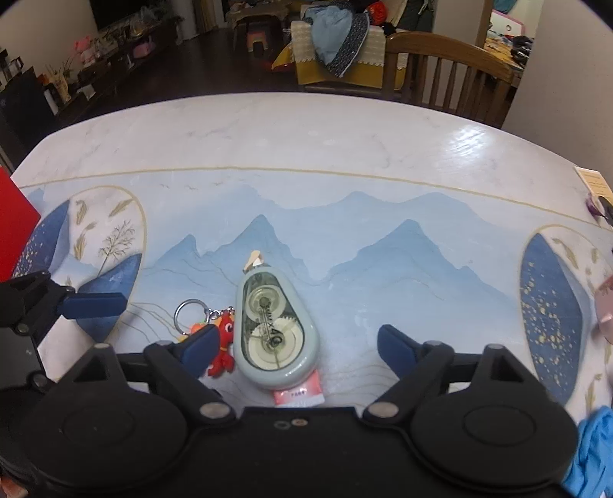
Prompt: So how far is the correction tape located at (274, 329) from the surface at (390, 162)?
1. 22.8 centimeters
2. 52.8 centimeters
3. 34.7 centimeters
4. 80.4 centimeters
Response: 1

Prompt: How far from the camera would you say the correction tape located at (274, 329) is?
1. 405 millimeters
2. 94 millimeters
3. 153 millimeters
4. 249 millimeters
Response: 3

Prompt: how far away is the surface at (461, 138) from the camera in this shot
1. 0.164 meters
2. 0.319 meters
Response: 2

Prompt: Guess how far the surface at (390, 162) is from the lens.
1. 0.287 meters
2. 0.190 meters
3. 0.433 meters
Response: 1

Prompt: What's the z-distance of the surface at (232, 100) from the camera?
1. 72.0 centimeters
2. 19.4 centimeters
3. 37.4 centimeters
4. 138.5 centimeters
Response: 3

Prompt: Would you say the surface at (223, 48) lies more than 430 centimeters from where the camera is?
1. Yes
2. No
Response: 2

